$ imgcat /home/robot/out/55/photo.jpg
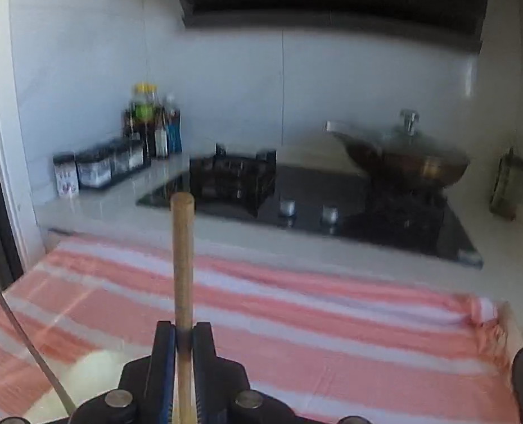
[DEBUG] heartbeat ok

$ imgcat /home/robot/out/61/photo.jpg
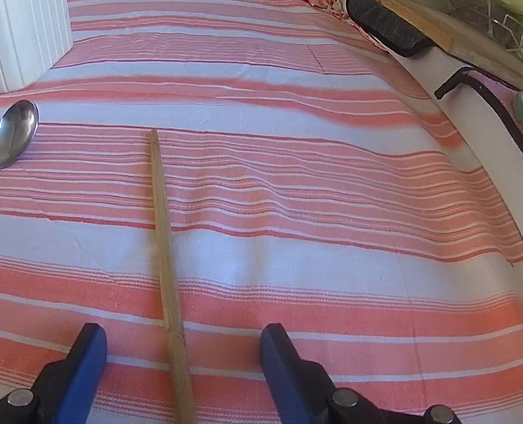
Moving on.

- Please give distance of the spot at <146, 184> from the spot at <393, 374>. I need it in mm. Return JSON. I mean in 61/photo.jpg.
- {"answer_mm": 143}
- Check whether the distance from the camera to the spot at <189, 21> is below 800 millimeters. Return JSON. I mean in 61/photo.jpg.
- {"answer": true}
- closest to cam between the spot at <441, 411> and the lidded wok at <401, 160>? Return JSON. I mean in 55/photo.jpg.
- {"answer": "spot at <441, 411>"}
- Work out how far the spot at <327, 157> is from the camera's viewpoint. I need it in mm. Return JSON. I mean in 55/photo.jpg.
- {"answer_mm": 1068}
